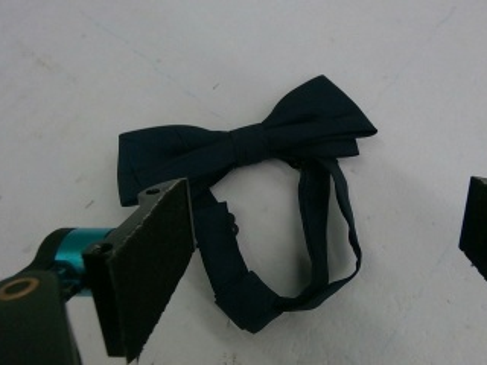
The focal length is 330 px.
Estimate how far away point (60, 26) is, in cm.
19.6
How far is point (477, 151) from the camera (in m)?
0.175
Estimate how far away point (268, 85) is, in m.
0.186
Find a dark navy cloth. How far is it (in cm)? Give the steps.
Position in the image: (312, 125)
Opposite edges: (237, 128), (290, 310)
Size in pixels = √((290 − 237)² + (310 − 128)²) = 190 px
Physical size ≈ 8.3 cm
Depth = focal length × physical size ÷ size in pixels = 330 × 8.3 ÷ 190 = 14.4 cm
